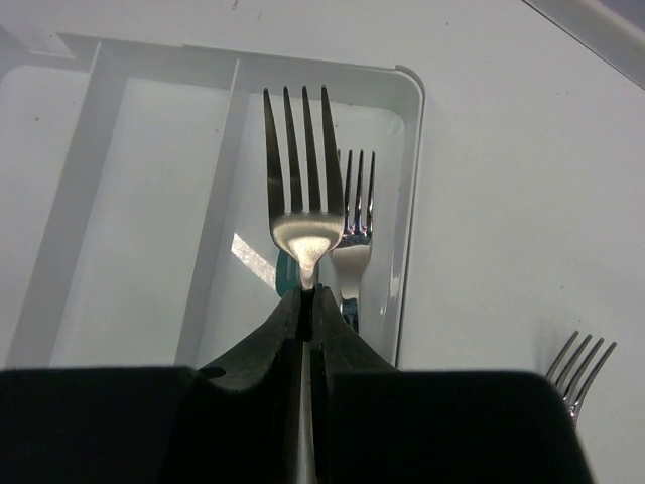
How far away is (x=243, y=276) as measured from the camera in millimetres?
223

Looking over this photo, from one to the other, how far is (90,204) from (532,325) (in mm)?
263

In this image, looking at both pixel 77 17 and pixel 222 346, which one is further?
pixel 77 17

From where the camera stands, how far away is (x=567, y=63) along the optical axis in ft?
0.826

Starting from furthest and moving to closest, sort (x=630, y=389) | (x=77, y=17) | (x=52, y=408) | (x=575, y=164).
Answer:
(x=77, y=17) → (x=575, y=164) → (x=630, y=389) → (x=52, y=408)

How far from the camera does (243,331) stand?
217 millimetres

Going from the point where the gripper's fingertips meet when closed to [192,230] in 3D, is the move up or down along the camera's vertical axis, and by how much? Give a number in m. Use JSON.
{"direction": "up", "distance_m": 0.028}

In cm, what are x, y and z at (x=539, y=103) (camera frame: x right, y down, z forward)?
(13.4, -8.8, 24.6)

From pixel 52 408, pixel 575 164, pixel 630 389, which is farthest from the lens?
pixel 575 164

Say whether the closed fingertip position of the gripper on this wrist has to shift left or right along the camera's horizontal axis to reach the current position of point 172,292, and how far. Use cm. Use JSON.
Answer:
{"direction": "left", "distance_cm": 8.0}

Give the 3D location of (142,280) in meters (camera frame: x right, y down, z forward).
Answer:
(-0.103, 0.020, 0.225)

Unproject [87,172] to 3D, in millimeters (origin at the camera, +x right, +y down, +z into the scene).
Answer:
(-138, -42, 229)

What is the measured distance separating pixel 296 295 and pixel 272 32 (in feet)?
0.665

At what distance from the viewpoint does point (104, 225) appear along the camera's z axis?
23.2 cm

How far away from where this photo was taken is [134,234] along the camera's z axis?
0.755ft

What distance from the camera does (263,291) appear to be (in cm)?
22.1

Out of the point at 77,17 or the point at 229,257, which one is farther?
the point at 77,17

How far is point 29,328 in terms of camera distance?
0.200m

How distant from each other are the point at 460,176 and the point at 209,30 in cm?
18.8

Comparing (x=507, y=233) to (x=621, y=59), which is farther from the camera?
(x=621, y=59)

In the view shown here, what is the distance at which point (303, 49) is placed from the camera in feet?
0.840

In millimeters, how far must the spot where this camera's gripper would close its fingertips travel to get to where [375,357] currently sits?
68

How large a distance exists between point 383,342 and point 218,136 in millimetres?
154

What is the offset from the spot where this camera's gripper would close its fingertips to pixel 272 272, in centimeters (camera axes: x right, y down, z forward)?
(-2.4, -0.4, 7.5)

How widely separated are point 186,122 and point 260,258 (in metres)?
0.097

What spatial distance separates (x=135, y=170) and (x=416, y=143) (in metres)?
0.164

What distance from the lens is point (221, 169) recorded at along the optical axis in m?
0.224
